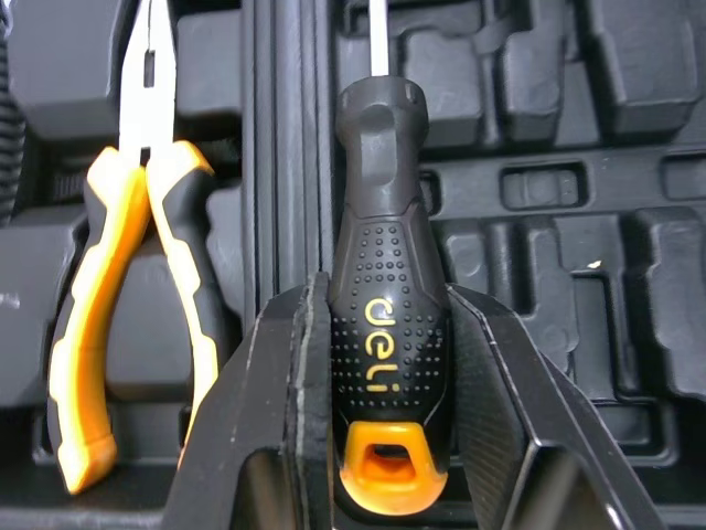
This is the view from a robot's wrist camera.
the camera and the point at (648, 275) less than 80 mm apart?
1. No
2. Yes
1
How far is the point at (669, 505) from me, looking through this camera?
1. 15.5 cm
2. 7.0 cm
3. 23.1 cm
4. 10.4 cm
4
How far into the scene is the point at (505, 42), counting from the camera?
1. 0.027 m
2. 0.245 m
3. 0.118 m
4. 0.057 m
3
